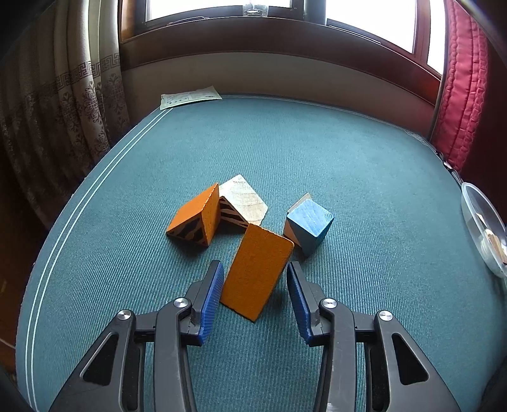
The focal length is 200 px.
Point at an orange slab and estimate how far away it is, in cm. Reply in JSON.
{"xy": [263, 254], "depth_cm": 10.8}
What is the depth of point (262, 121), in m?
0.313
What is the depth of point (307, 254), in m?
0.148
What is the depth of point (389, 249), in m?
0.155
